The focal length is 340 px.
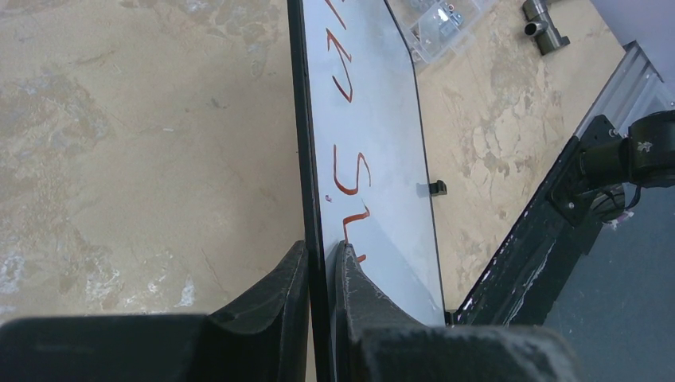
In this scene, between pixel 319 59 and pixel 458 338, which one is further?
pixel 319 59

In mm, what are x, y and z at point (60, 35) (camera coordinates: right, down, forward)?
(-258, -145, 309)

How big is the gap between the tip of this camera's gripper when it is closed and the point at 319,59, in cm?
8.5

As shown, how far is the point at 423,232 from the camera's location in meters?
0.347

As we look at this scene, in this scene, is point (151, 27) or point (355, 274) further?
point (151, 27)

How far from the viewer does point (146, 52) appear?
33.3cm

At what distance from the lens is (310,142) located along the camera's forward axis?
13.6 centimetres

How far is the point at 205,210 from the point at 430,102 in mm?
308

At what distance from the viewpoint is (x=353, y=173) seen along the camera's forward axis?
0.576 feet

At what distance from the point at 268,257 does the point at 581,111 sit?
0.557 meters

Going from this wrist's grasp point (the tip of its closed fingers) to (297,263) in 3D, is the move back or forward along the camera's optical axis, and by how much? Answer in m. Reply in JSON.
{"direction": "back", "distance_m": 0.036}

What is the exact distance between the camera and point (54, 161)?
29.4 centimetres

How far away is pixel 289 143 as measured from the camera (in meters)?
0.372

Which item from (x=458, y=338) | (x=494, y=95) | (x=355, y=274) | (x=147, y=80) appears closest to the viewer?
(x=458, y=338)

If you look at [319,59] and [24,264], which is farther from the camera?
[24,264]

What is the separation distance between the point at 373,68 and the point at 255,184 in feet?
0.580

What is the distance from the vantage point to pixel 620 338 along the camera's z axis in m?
0.514

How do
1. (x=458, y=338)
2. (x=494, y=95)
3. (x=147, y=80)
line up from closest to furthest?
1. (x=458, y=338)
2. (x=147, y=80)
3. (x=494, y=95)

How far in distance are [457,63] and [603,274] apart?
39.3 cm

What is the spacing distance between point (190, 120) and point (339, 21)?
0.703 ft

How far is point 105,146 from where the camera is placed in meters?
0.309

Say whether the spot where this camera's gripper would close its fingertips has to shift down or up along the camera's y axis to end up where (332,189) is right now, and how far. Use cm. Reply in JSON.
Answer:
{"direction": "up", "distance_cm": 2.6}

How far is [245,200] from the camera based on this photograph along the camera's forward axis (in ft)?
1.142

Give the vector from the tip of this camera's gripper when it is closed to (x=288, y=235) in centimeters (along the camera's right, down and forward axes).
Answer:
(-4.9, 2.0, 21.1)

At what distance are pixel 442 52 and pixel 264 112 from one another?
0.782 feet

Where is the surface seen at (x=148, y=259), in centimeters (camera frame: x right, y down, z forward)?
(-17.8, 6.0, 31.0)

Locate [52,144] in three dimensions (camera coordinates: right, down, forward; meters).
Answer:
(-0.254, -0.043, 0.295)
